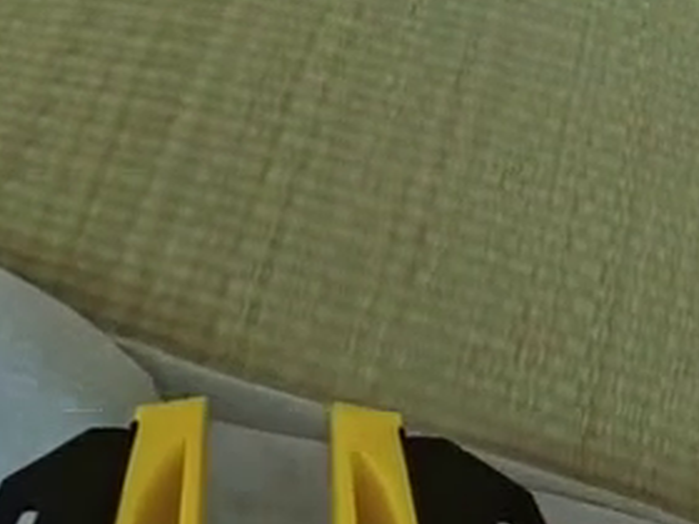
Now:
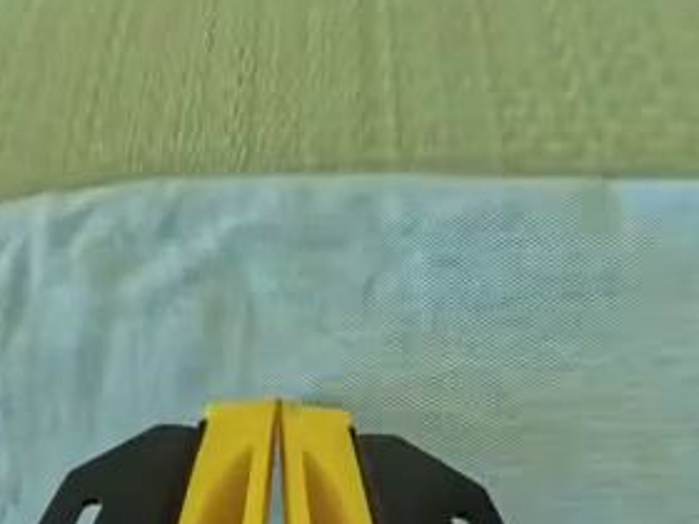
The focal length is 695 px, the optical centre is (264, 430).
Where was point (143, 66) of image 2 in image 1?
[477, 222]
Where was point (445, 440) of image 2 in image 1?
out of view
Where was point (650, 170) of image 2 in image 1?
out of view
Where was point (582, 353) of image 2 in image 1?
out of view
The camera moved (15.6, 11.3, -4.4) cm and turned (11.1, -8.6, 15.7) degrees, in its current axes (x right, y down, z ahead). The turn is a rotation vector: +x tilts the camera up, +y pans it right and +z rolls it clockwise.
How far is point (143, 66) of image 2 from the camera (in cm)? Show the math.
Match in image 1: (477, 222)
Lens distortion: too large to triangulate
Depth ≈ 29.4 cm
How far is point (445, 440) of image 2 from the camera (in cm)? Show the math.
Match in image 1: out of view, so can't triangulate
Depth ≈ 20.4 cm
